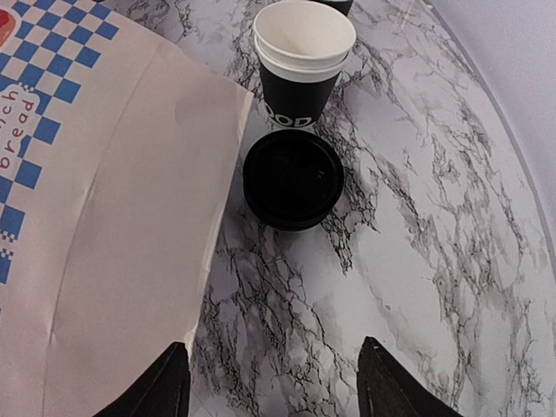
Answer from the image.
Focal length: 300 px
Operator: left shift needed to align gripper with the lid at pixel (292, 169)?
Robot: no
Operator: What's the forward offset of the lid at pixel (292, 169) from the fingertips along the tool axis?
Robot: About 0.206 m, forward only.
